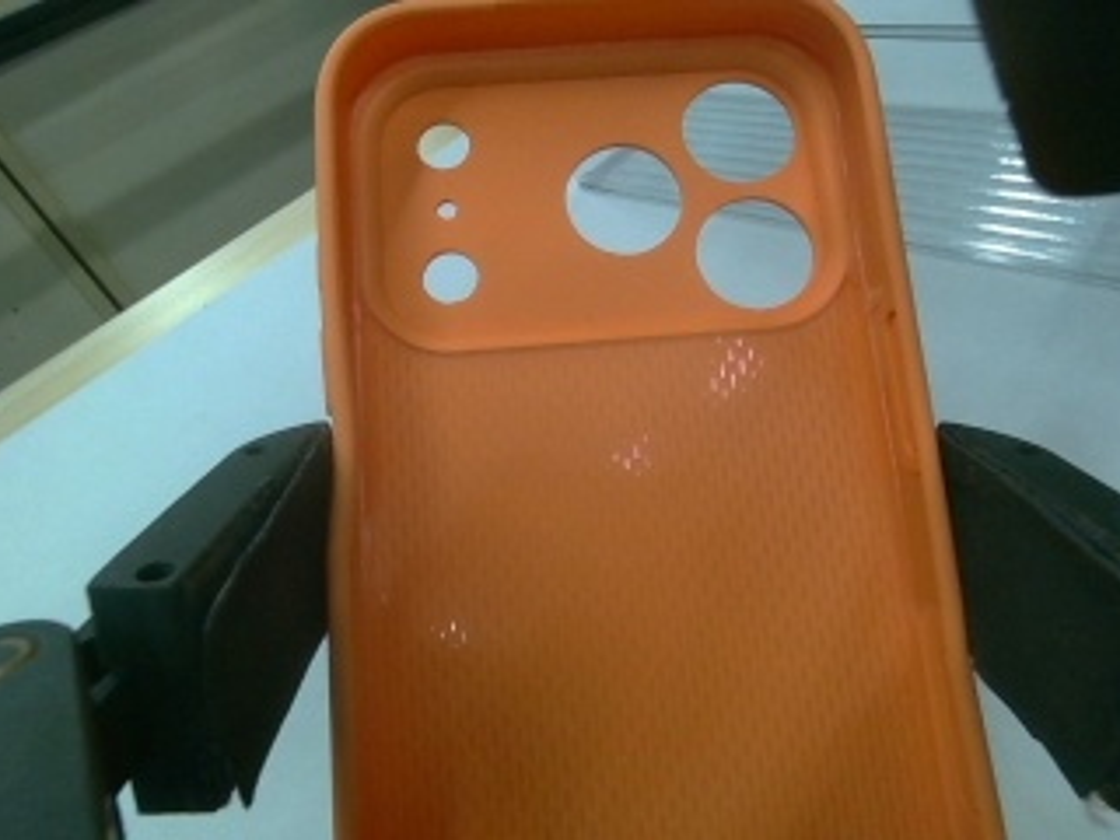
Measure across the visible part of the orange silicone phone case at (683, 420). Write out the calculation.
Real size ≈ 6.8 cm
Edge pixels: (339, 430), (930, 413)
Size in the image = sqrt((930 - 339)^2 + (430 - 413)^2) = 591 px
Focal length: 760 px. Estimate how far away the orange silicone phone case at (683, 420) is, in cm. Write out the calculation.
Depth = focal length * real size / size in the image = 760 * 6.8 / 591 = 8.7 cm
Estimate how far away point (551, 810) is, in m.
0.084
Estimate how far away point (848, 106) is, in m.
0.096
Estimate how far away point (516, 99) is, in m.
0.100
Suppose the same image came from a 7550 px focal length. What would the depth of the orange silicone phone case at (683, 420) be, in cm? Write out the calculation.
Depth = focal length * real size / size in the image = 7550 * 6.8 / 591 = 86.9 cm
